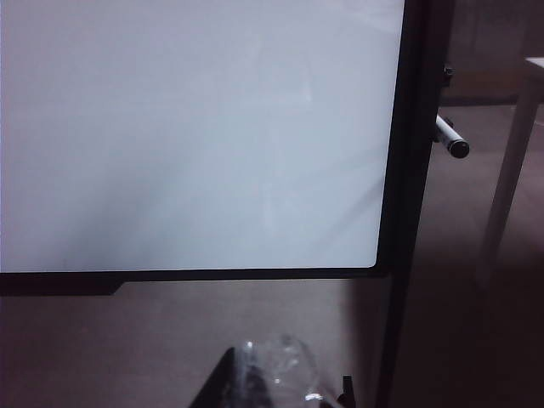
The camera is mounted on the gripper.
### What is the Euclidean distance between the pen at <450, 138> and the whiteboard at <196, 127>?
Best guess: 0.23 m.

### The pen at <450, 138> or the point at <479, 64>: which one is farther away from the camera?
The point at <479, 64> is further away.

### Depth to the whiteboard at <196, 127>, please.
Somewhere near 0.38 m.

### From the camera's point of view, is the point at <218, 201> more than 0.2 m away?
yes

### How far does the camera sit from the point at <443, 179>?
Approximately 1.96 m.

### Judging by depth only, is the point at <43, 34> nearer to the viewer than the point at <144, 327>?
yes

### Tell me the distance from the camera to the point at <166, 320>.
I'd say 1.31 m.

